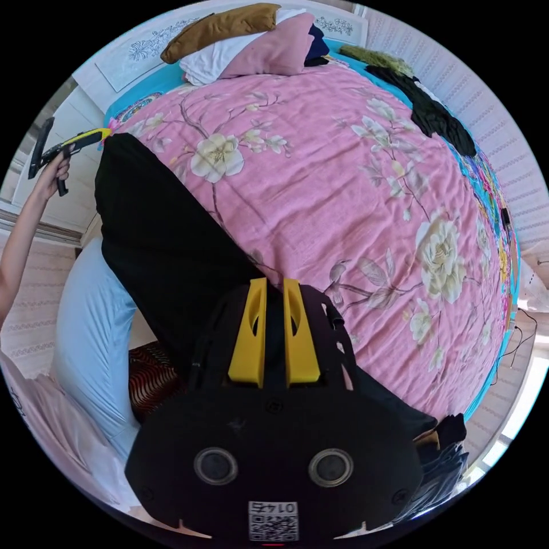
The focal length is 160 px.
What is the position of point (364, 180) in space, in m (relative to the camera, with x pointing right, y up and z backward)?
(0.173, 0.197, -0.253)

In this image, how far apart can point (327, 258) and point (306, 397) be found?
0.731 ft

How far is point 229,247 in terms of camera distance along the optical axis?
0.766 feet

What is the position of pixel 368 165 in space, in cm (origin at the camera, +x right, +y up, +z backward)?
(19.1, 24.2, -25.3)

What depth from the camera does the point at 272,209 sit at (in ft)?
0.79

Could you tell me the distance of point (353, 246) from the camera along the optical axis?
0.25 m

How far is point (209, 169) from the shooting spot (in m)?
0.24

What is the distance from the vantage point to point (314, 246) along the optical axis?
24.4cm

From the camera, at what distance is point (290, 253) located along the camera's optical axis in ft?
0.79

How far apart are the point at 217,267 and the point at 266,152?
22.9cm

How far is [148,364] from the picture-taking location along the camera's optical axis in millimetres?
415

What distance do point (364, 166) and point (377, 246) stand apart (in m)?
0.18

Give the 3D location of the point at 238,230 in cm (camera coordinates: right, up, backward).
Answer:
(-6.1, 7.9, -23.9)

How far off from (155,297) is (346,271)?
1.049 ft

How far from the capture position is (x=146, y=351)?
456 millimetres

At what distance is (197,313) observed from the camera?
0.23 meters

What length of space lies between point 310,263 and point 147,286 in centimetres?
27.6

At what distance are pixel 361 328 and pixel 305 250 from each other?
0.530 ft
